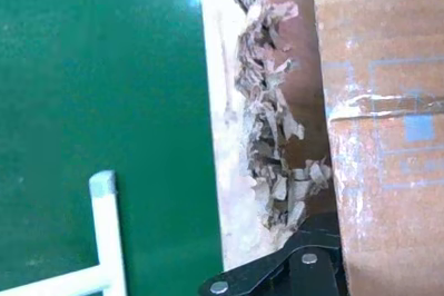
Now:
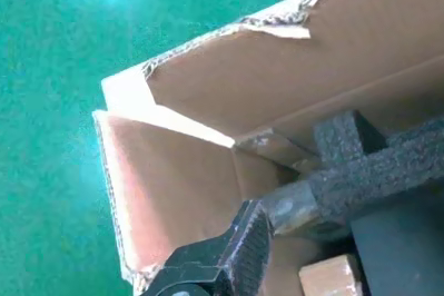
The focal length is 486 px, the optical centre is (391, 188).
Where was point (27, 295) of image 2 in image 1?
[89, 25]
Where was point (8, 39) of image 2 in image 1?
out of view
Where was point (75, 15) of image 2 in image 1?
out of view
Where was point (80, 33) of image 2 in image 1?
out of view
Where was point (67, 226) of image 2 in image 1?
out of view
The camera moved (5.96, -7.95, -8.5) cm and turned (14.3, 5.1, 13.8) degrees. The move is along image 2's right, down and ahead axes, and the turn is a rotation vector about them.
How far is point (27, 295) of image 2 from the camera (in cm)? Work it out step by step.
In image 1: (89, 25)
Lens distortion: too large to triangulate
Depth ≈ 50.7 cm
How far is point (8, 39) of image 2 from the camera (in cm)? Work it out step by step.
In image 1: out of view, so can't triangulate
Depth ≈ 53.2 cm
